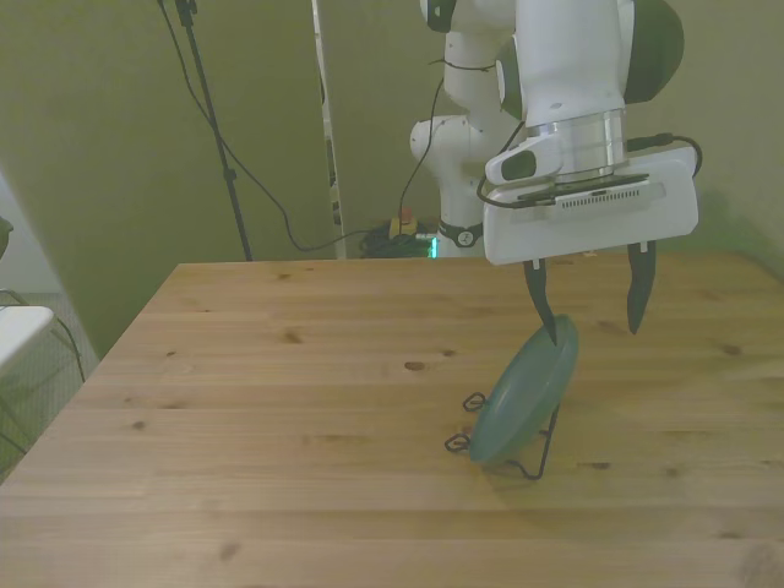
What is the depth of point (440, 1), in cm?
75.6
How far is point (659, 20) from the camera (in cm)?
44.3
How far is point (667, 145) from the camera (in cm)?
43.2
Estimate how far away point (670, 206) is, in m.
0.434
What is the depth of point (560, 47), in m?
0.386
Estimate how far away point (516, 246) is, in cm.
46.6
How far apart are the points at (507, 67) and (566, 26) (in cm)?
8.2
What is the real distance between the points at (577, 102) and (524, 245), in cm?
13.4
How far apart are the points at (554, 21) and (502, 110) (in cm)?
12.6
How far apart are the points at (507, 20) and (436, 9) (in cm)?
19.0
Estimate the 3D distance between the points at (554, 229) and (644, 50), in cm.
18.9
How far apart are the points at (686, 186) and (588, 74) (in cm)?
13.9
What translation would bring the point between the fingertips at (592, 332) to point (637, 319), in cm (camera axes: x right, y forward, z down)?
3.6, -2.2, -1.5
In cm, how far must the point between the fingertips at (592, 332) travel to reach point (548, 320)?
5.2
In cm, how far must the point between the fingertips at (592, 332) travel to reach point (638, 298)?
5.8
